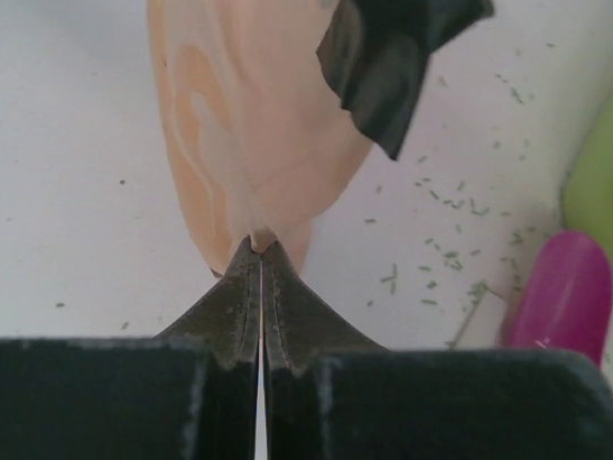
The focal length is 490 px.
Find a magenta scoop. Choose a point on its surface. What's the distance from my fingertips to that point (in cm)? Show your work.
Where the fingertips would meet: pixel (262, 246), depth ~ 14.9 cm
Magenta scoop: pixel (562, 316), depth ~ 32.8 cm
Ahead = object depth - fingertip depth = 32.8 - 14.9 = 17.9 cm
Right of the fingertips ~ 20.3 cm
Down from the fingertips ~ 6.9 cm
Total distance = sqrt(ahead**2 + right**2 + down**2) = sqrt(17.9**2 + 20.3**2 + 6.9**2) = 27.9 cm
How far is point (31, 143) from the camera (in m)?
0.297
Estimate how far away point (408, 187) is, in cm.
36.9
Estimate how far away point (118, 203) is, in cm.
30.5
